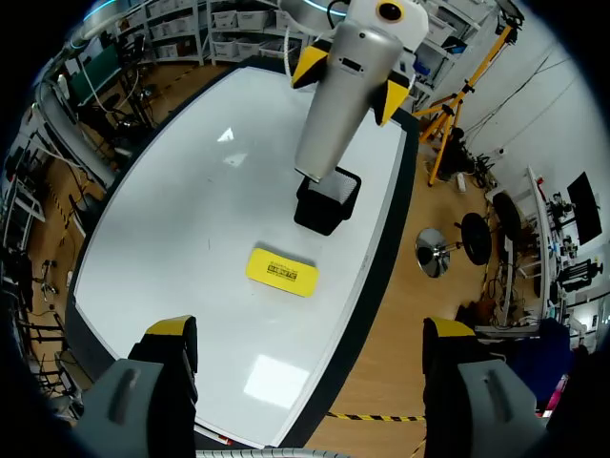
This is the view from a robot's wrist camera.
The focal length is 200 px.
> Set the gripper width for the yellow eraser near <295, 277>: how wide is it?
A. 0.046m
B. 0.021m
A
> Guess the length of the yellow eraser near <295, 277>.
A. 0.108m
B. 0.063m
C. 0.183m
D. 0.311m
A
